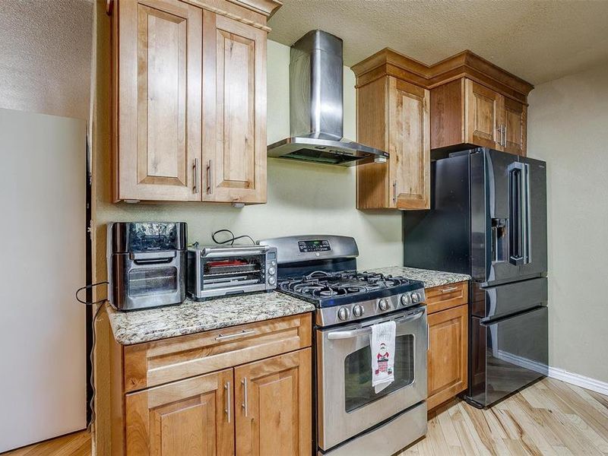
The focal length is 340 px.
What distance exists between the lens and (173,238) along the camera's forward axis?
1.60 metres

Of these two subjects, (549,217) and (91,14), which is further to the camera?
(549,217)

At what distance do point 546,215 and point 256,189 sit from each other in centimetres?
252

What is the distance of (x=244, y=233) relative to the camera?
2159mm

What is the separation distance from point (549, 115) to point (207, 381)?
129 inches

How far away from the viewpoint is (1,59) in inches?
107

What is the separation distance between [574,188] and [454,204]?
1120 mm

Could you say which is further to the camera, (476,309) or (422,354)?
(476,309)

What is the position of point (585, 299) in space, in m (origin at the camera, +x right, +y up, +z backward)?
(2.26, -0.58, -2.68)

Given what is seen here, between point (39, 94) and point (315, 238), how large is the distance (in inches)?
120

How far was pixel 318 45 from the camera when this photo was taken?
2.14 m

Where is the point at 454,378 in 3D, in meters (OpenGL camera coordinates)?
(1.04, -1.04, -2.33)

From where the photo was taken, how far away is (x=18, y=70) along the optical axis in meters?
2.90

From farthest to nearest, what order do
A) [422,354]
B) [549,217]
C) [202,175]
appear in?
[549,217], [422,354], [202,175]

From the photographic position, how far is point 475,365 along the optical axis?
2360 millimetres

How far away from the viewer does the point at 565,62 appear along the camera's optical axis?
2.51 meters

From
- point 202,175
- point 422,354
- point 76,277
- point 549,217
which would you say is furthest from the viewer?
point 549,217

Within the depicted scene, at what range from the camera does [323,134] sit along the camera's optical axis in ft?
6.99

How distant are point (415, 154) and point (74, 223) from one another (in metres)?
2.43

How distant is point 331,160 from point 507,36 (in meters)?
1.37

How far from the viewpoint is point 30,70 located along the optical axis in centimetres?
289

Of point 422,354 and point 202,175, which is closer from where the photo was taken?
point 202,175

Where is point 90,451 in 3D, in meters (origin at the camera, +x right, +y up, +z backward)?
(-1.31, -1.37, -2.17)
